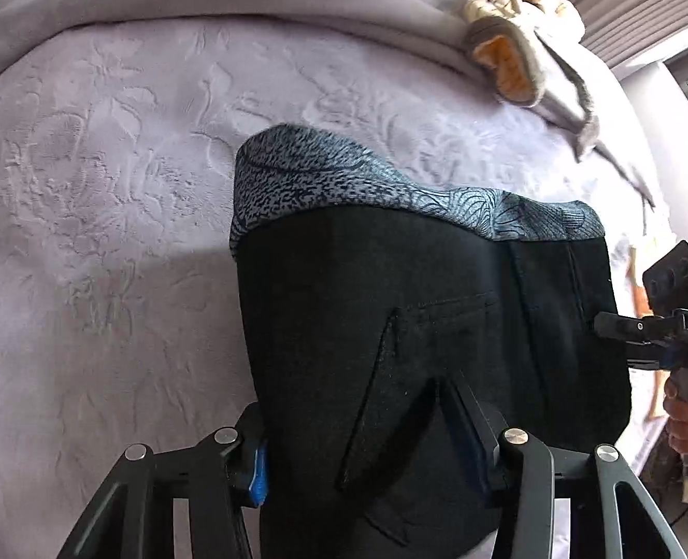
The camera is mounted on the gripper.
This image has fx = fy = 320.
Give a pixel on the folded black pants, and its distance along the optical axis in cm.
(420, 300), 13.1 centimeters

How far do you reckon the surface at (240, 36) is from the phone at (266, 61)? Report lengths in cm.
Not in frame.

At which pixel can you see a lilac bedspread, and how far away, in cm?
(110, 196), 14.1 centimeters

